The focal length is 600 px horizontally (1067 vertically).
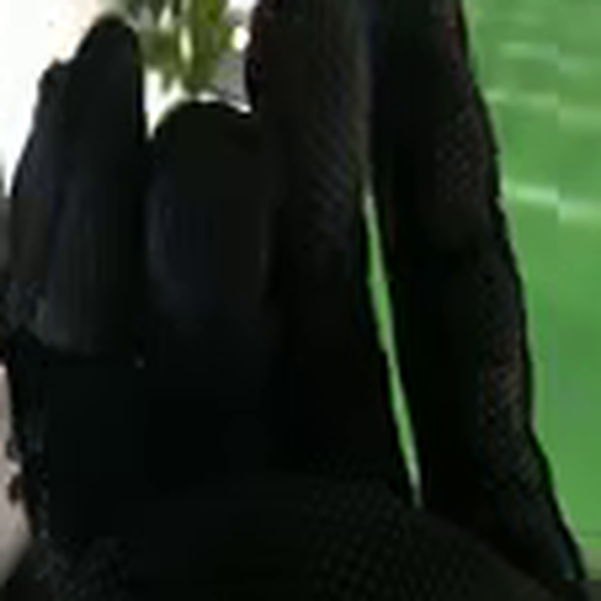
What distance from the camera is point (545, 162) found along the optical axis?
53.47 inches

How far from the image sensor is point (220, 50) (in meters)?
2.837

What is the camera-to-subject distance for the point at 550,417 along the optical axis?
1.489 meters

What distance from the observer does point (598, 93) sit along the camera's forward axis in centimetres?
128.5

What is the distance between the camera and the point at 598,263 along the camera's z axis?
1367 mm

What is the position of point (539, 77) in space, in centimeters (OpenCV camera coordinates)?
(53.9, -28.4, 132.2)

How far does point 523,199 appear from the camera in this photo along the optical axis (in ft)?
4.576

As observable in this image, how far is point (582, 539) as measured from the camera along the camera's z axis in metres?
1.532

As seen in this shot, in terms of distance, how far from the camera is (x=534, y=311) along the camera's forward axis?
4.735 ft

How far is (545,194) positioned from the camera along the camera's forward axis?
4.511ft
